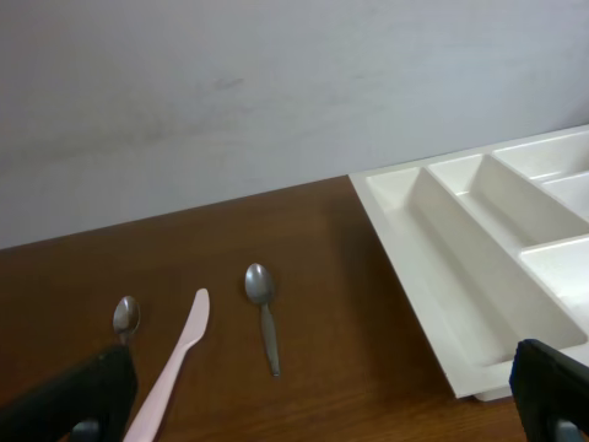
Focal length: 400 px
What's the range from the camera to the small silver metal spoon at (127, 311)?
It's 39.9 centimeters away.
How far sideways must you move the gripper to be aligned with the small silver metal spoon at (127, 311)?
Probably 20.1 centimeters left.
